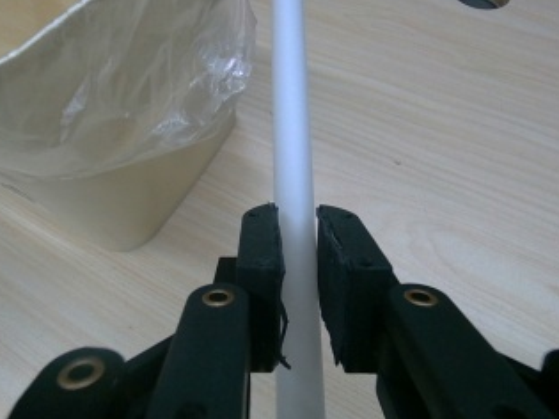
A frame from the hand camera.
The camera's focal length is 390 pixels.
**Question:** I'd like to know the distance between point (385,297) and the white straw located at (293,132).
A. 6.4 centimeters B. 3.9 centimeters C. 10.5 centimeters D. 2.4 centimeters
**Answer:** A.

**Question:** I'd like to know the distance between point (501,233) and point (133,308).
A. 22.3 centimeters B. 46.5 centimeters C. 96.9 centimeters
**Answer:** A.

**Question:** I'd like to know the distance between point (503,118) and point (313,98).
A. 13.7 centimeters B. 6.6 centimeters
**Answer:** A.

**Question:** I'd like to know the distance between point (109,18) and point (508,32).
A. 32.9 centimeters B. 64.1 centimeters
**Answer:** A.

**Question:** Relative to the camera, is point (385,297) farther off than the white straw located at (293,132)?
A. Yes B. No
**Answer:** B.

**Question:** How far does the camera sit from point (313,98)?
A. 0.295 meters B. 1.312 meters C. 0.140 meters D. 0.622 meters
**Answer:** A.

